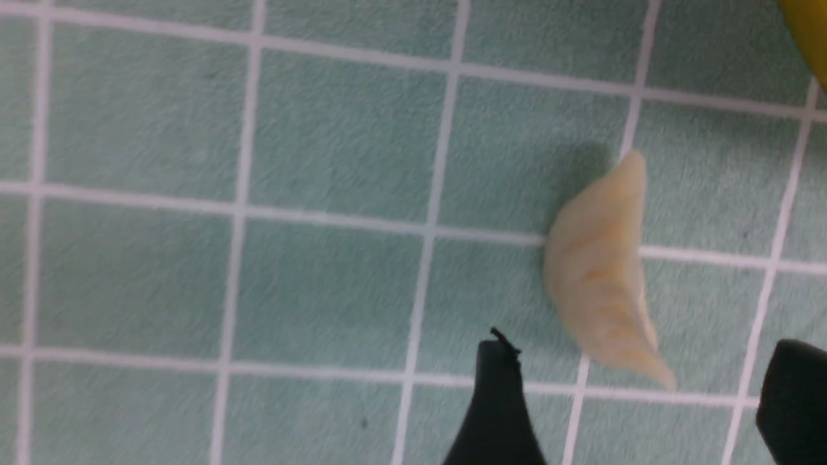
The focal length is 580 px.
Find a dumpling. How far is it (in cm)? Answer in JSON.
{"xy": [592, 267], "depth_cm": 15.4}
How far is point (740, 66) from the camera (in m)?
0.155
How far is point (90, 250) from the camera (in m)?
0.141
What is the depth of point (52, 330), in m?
0.143
